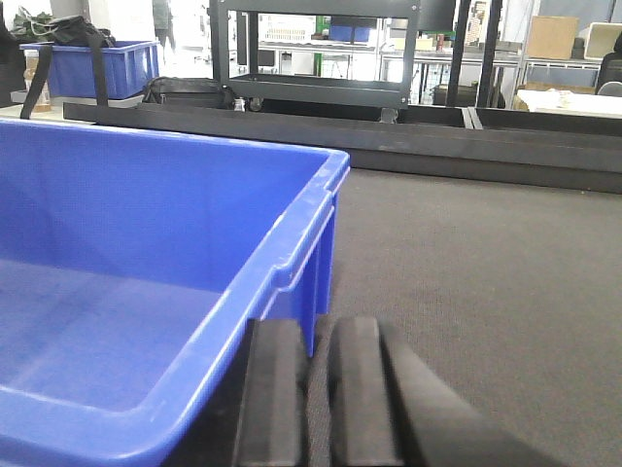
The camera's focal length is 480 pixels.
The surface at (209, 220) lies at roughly 0.49 meters from the camera.
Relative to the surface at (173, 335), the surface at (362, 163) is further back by 0.56 meters.
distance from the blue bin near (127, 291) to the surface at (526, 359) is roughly 0.41 meters
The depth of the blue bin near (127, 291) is 0.52 meters.
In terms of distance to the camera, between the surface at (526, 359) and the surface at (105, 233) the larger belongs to the surface at (105, 233).
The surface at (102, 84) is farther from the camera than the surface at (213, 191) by 1.11 meters.
